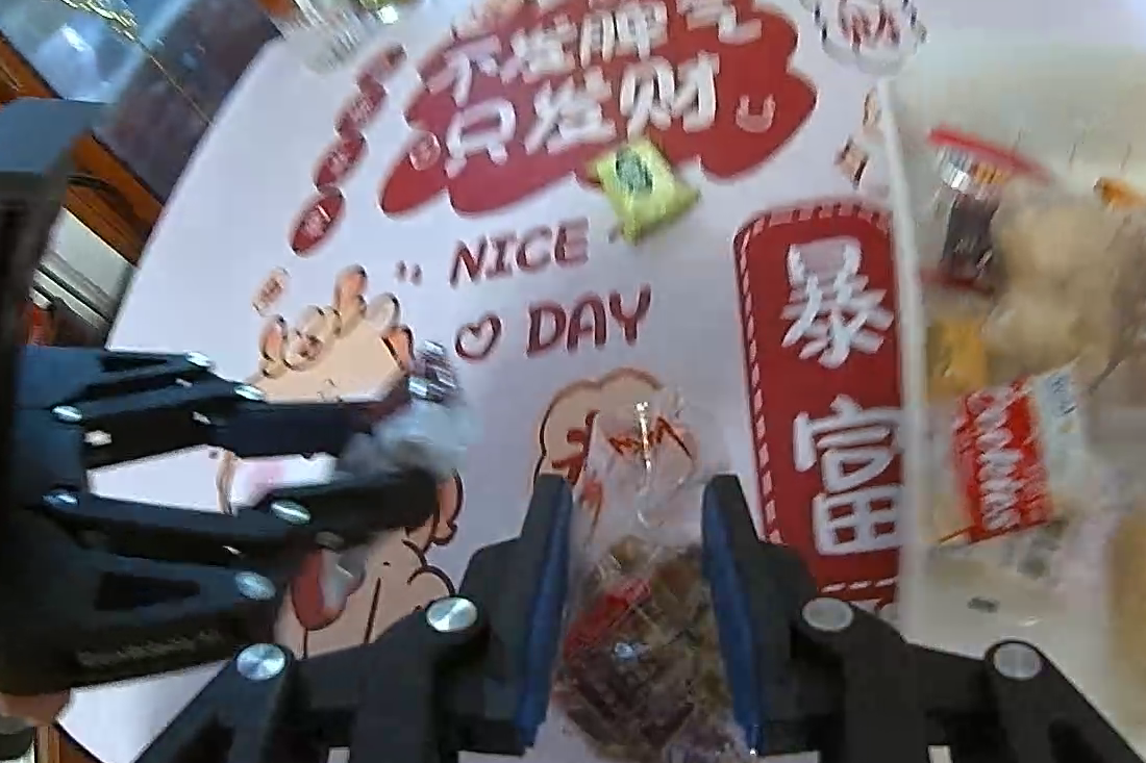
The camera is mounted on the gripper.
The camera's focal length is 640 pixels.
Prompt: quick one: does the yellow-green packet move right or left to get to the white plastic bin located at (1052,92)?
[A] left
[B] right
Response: [B]

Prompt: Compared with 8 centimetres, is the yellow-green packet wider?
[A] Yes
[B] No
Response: [B]

